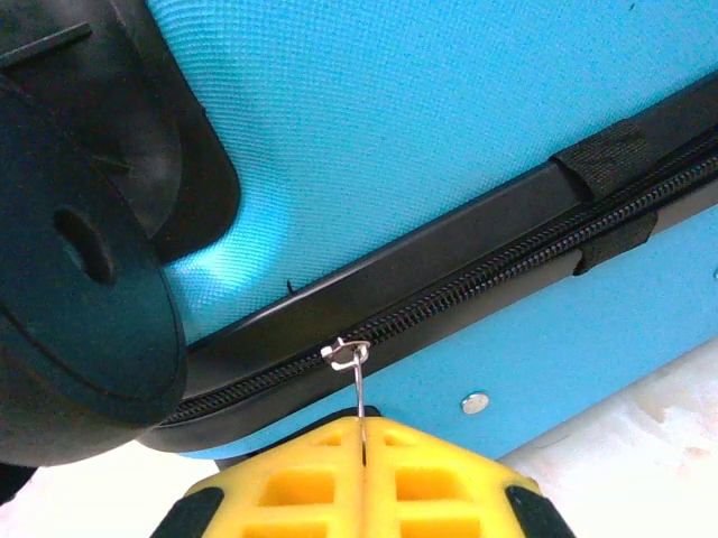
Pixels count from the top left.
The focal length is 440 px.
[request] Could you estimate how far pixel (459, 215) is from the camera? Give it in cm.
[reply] about 10.1 centimeters
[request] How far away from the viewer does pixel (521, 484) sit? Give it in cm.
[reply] about 6.4 centimeters
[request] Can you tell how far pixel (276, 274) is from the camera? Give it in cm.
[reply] about 9.7 centimeters
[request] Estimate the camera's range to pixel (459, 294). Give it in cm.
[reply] about 10.6 centimeters
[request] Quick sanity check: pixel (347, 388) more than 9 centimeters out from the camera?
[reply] yep
